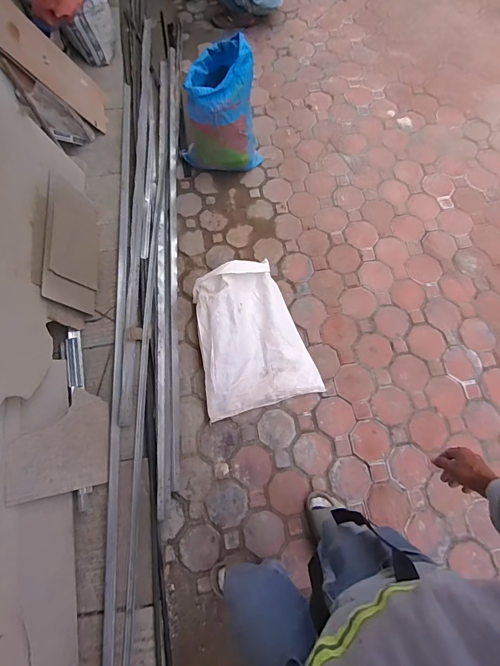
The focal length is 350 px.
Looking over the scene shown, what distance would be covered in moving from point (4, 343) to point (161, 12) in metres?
2.21

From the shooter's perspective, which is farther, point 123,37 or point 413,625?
point 123,37

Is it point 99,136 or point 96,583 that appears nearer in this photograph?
point 96,583

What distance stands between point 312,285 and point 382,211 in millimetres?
514

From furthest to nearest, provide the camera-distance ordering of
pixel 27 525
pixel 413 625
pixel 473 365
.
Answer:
pixel 473 365 > pixel 27 525 > pixel 413 625

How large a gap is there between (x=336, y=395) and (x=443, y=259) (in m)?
0.78

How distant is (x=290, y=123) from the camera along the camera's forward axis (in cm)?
179.9

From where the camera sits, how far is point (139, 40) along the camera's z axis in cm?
195.2

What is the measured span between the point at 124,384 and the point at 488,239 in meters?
1.68

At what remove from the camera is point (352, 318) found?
150.1 cm

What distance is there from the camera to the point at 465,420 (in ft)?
4.45

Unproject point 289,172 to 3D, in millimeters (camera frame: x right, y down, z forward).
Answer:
(193, -793, 1711)

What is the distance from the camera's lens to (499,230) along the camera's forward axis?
157.8 centimetres

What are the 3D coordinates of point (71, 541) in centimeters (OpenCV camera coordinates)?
(-59.9, 69.6, 120.6)

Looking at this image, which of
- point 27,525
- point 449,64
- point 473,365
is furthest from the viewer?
point 449,64

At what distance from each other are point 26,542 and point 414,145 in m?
2.32

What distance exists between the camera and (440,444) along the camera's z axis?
1.33 m

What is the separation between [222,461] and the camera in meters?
1.32

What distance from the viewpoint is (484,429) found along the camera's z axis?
4.418 feet

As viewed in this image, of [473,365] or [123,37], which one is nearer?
[473,365]

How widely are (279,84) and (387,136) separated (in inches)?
25.49

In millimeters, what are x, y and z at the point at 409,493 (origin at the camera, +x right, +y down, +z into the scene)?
(566, 567, 1282)

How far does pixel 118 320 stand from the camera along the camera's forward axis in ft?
4.72
